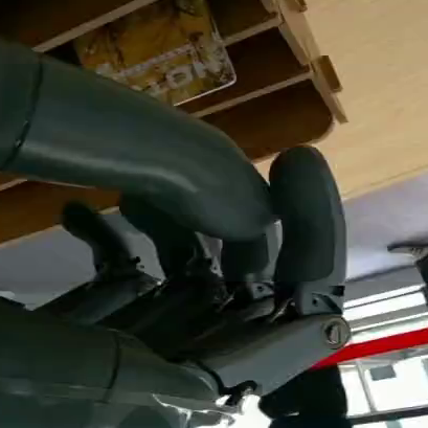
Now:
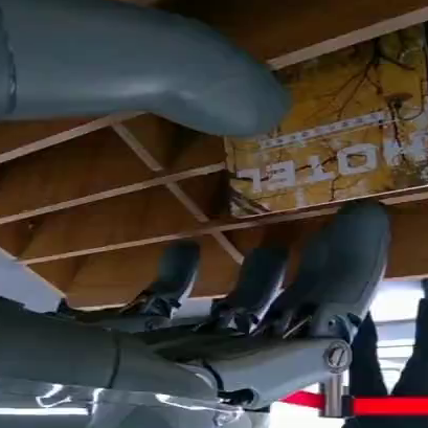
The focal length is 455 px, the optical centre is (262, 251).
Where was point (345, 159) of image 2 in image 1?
[172, 78]
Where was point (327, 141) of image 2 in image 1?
[158, 68]
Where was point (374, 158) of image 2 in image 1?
[189, 74]
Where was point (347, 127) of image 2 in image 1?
[168, 57]
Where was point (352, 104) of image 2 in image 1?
[169, 41]
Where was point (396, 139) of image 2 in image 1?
[200, 60]
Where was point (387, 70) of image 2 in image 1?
[186, 17]
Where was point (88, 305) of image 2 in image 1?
out of view
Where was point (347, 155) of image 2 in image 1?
[172, 75]
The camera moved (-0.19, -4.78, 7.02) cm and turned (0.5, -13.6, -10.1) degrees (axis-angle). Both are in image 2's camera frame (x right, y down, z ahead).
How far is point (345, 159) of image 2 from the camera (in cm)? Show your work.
In image 1: (172, 78)
Lens distortion: small
Without the rotation = (172, 78) rotated by (-0.5, 13.6, 10.1) degrees = (312, 81)
Disparity in y = 81 - 159 = -78 px
Pixels from centre = 81 - 251 = -170 px
Depth = (focal length * move down - pixels from centre * move ahead) / disparity = (455 * (-4.78) - (-170) * 7.02) / (-78) = (-2174.9 - (-1193.4)) / (-78) = -981.5 / (-78) = 12.6 cm
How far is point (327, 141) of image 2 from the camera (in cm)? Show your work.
In image 1: (158, 68)
Lens distortion: small
Without the rotation = (158, 68) rotated by (-0.5, 13.6, 10.1) degrees = (300, 70)
Disparity in y = 70 - 141 = -71 px
Pixels from centre = 70 - 251 = -181 px
Depth = (focal length * move down - pixels from centre * move ahead) / disparity = (455 * (-4.78) - (-181) * 7.02) / (-71) = (-2174.9 - (-1270.62)) / (-71) = -904.28 / (-71) = 12.7 cm
